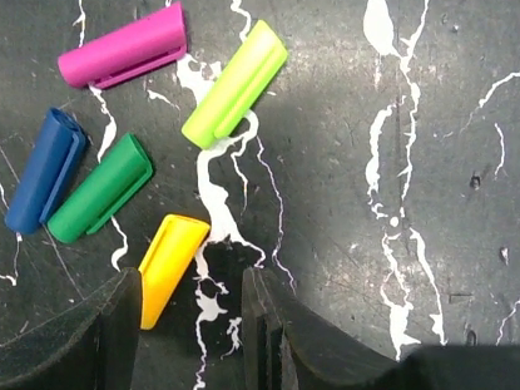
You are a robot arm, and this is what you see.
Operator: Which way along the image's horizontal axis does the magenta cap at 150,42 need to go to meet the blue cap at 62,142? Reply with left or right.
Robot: Left.
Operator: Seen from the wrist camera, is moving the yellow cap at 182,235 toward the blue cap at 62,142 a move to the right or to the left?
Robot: Left.
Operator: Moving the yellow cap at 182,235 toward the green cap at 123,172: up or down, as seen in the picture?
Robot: Up.
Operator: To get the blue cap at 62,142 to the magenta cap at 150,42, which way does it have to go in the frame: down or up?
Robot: Up.
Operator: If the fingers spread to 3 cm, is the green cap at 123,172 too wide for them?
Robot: Nope.
